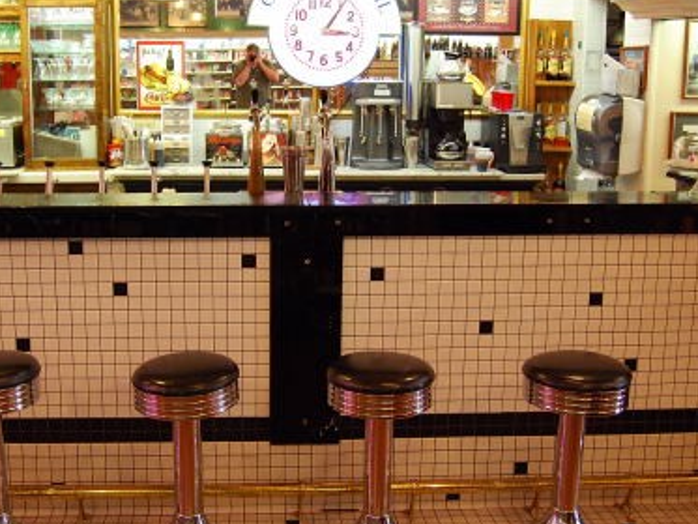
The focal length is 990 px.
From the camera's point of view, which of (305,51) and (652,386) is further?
(305,51)

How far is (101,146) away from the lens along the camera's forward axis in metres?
7.76

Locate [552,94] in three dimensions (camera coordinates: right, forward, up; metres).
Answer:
(1.74, 8.51, 1.44)

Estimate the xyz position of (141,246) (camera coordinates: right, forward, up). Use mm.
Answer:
(-841, 3953, 64)

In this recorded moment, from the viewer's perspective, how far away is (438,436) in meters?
4.25

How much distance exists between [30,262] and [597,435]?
251 cm

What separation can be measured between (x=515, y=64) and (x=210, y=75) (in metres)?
2.57

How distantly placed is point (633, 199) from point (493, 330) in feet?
2.67

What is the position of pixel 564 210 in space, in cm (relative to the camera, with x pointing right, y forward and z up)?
(88, 410, 21)

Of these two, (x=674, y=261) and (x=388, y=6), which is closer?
(x=674, y=261)

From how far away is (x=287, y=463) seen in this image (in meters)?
4.18

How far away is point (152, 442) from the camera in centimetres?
413

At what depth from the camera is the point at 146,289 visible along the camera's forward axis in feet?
13.1

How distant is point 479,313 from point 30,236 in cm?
187

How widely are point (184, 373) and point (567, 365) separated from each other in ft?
4.41

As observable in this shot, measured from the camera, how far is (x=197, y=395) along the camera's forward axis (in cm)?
330

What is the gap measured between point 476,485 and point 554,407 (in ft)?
2.43

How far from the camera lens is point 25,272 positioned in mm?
3948

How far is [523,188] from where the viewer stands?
7.50 m

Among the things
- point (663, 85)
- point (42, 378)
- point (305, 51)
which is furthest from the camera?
point (663, 85)

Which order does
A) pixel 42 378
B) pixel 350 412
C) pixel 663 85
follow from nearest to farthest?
pixel 350 412, pixel 42 378, pixel 663 85

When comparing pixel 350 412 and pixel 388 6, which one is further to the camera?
pixel 388 6

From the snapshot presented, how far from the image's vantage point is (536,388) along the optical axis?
11.7 ft
